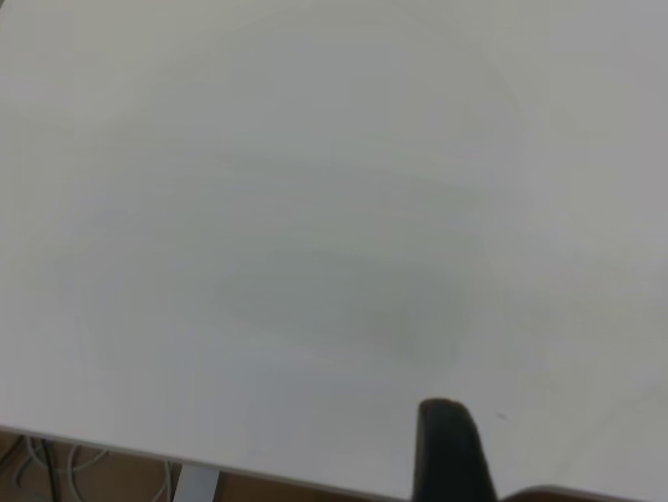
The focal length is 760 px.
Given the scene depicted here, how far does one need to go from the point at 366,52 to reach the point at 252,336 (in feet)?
0.82

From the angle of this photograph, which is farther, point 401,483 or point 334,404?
point 334,404

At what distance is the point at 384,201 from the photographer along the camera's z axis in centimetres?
53.5

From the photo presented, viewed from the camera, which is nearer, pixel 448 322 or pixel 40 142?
pixel 448 322

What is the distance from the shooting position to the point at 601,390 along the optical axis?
18.82 inches

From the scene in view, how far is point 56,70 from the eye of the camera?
0.57 m

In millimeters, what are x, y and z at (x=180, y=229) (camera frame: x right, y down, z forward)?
(-104, -15, 516)

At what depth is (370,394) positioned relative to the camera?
0.47 meters

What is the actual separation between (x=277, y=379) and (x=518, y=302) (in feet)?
0.55

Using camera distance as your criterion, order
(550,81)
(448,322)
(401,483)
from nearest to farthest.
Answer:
(401,483) → (448,322) → (550,81)

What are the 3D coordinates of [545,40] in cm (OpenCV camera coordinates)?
(16.6, -16.6, 61.3)

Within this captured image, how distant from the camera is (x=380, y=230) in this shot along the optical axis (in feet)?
1.72

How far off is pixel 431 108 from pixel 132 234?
0.24 m

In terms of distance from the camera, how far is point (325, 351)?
47.9 centimetres

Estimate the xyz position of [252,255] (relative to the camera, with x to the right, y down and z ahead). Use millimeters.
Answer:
(-55, 3, 509)

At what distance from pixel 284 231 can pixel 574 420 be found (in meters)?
0.22

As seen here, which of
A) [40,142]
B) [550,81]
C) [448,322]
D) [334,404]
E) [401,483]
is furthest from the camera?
[550,81]

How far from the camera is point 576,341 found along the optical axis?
1.617 feet

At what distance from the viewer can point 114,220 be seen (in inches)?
20.33

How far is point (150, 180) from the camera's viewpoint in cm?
53.3

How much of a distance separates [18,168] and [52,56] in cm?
10.2

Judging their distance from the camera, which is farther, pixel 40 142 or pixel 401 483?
pixel 40 142
